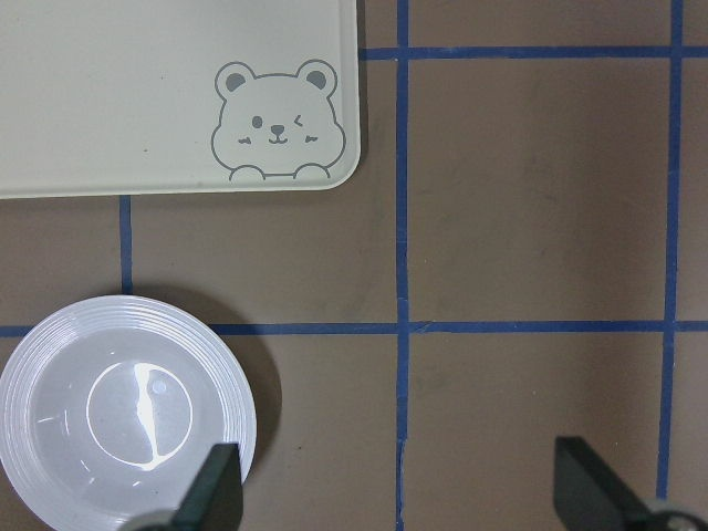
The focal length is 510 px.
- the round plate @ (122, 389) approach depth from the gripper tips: 11.4 in.
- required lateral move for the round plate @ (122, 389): Left.
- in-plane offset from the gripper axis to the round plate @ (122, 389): Left by 8.7 in, then down by 3.4 in.
